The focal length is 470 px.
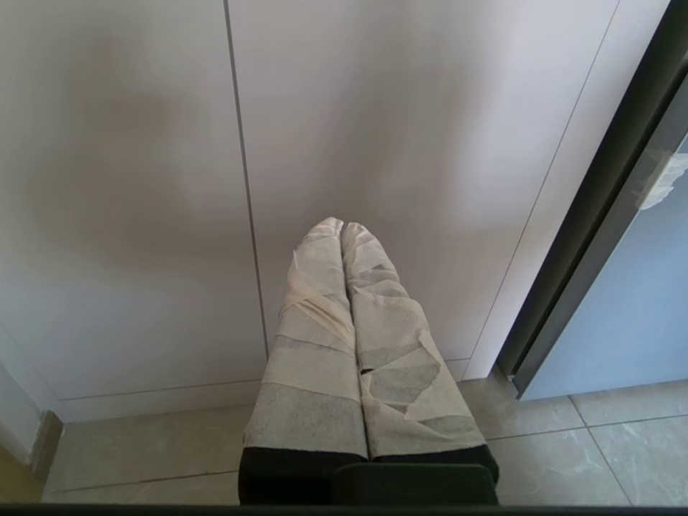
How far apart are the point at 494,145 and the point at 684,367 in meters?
0.813

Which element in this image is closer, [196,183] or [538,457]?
[196,183]

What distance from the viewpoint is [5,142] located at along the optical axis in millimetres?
533

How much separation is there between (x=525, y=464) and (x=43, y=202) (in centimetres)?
104.7

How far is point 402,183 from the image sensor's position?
71.2cm

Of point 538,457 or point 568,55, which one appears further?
point 538,457

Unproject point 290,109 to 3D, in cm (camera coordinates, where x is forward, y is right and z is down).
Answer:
(59.1, -7.0, -18.8)

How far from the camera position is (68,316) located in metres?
0.757

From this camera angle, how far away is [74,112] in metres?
0.530

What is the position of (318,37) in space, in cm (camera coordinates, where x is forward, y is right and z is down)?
(53.7, -3.1, -25.1)

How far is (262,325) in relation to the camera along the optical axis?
0.885 m

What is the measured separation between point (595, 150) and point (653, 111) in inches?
3.35

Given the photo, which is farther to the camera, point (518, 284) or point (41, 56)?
point (518, 284)

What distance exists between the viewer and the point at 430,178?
0.716 m

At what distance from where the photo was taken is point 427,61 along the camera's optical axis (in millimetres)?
586

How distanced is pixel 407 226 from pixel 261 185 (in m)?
0.252

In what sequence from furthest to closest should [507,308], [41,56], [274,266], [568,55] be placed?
1. [507,308]
2. [274,266]
3. [568,55]
4. [41,56]

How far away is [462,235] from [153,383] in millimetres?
680

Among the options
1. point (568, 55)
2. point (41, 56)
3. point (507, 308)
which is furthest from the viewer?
point (507, 308)

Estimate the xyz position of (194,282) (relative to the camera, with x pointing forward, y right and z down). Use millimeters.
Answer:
(768, -253, 39)

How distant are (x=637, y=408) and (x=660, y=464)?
0.418 ft

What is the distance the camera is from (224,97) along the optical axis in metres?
0.561

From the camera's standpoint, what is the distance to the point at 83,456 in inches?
37.66
